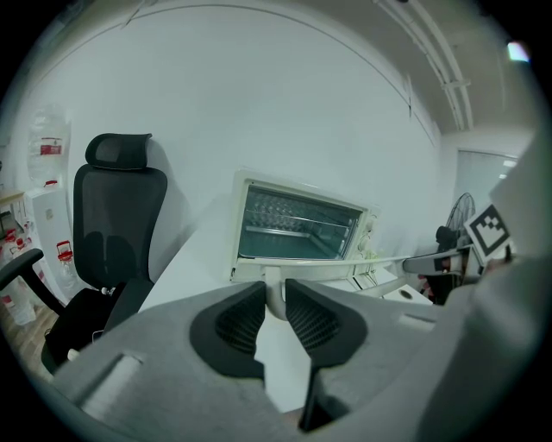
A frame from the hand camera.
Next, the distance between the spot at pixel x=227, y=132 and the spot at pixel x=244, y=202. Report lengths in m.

0.432 m

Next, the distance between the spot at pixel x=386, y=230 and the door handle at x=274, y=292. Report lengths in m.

1.270 m

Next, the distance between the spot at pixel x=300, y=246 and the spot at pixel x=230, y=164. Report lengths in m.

0.436 m

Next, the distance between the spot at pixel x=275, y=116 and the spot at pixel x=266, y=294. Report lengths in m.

0.656 m

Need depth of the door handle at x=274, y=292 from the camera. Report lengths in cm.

10.5 cm

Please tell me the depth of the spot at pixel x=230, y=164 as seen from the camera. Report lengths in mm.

515 mm

